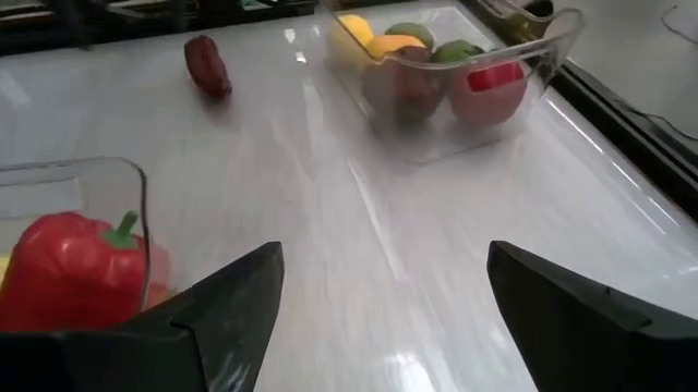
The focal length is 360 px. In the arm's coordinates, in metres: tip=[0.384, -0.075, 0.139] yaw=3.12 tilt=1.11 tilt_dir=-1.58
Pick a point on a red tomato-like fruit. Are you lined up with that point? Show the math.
Red tomato-like fruit: at (488, 90)
Spot straight below the gripper: (375, 390)
Gap right in the picture ≈ 0.096 m
Gap up in the picture ≈ 0.196 m
Picture right, in the arm's axes = (cos(yaw), sin(yaw)) = (cos(3.12), sin(3.12)) = (-1.000, 0.022)
Picture up, in the arm's axes = (-sin(yaw), cos(yaw)) = (-0.022, -1.000)
Move = gap right × picture right + gap up × picture up = 0.096 × (-1.000, 0.022) + 0.196 × (-0.022, -1.000) = (-0.100, -0.194) m
New position = tip + move = (0.384, -0.075) + (-0.100, -0.194) = (0.284, -0.269) m
Length of the move = √((-0.100)² + (-0.194)²) = 0.218 m
Lined up (within 0.02 m)? 0.218 ≥ 0.02, so no
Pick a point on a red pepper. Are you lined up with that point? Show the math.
Red pepper: at (76, 270)
Spot straight below the gripper: (375, 390)
Gap right in the picture ≈ -0.146 m
Gap up in the picture ≈ 0.030 m
Picture right, in the arm's axes = (cos(yaw), sin(yaw)) = (cos(3.12), sin(3.12)) = (-1.000, 0.022)
Picture up, in the arm's axes = (-sin(yaw), cos(yaw)) = (-0.022, -1.000)
Move = gap right × picture right + gap up × picture up = -0.146 × (-1.000, 0.022) + 0.030 × (-0.022, -1.000) = (0.145, -0.033) m
New position = tip + move = (0.384, -0.075) + (0.145, -0.033) = (0.529, -0.108) m
Length of the move = √(0.145² + (-0.033)²) = 0.149 m
Lined up (within 0.02 m)? 0.149 ≥ 0.02, so no
